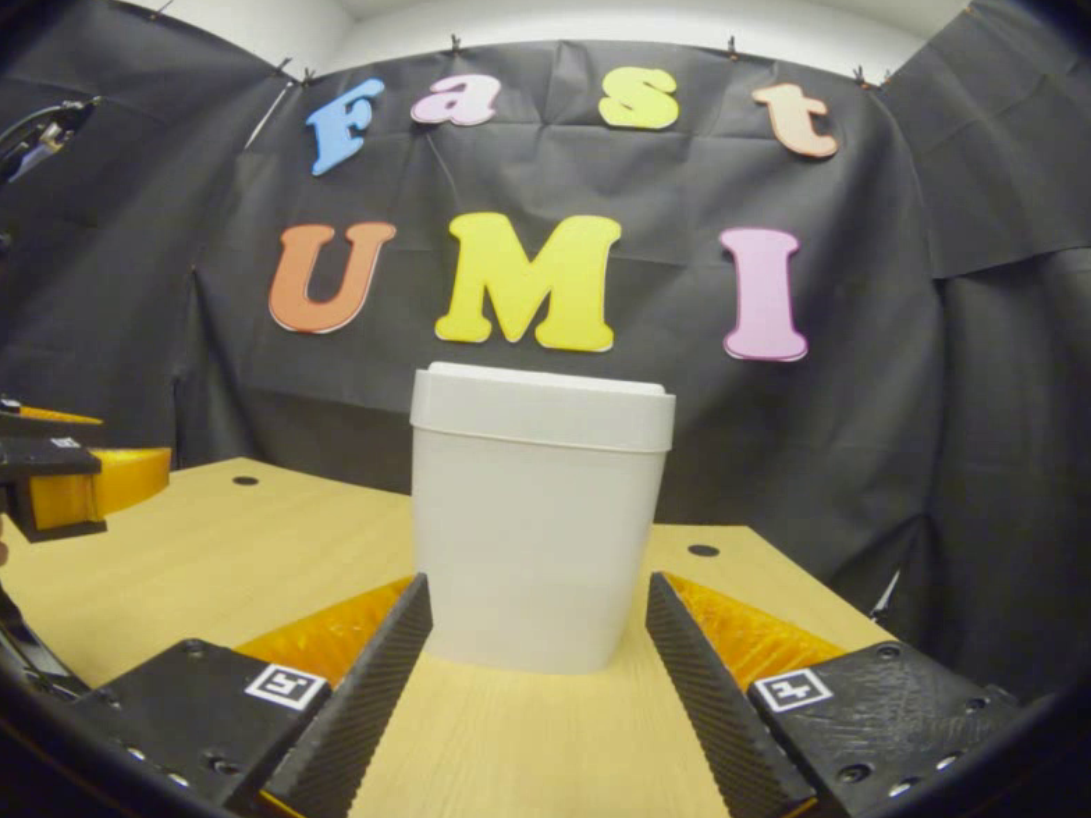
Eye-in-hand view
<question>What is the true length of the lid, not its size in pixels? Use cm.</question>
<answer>18.1 centimeters</answer>
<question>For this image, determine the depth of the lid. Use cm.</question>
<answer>29.3 centimeters</answer>
